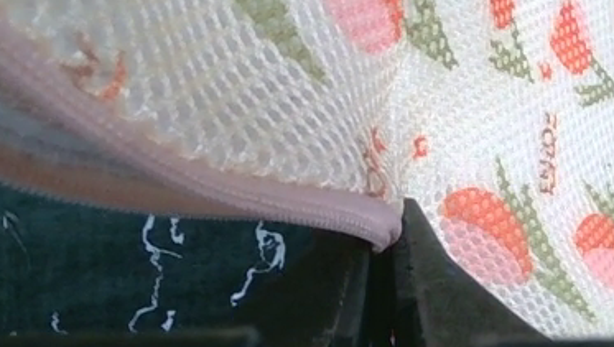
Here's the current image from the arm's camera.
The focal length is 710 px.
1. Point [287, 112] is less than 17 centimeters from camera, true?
Yes
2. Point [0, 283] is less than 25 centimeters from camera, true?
Yes
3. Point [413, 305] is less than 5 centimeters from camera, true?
No
